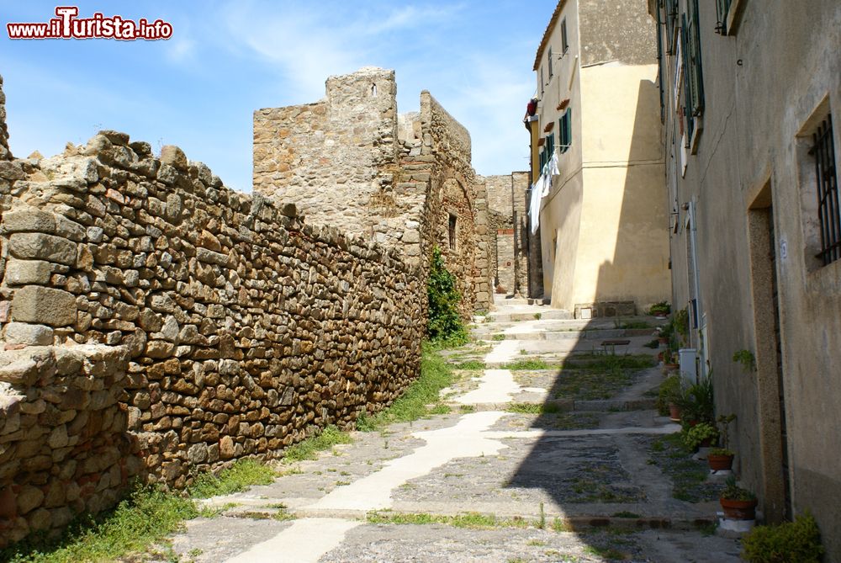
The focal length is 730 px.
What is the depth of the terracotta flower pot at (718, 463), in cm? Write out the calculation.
Edge pixels: (707, 460), (733, 460)
Actual size: about 22.0 cm
Size in pixels = 733 - 707 = 26 px
Distance from the camera = focal length * actual size / size in pixels = 730 * 22.0 / 26 = 617.7 cm
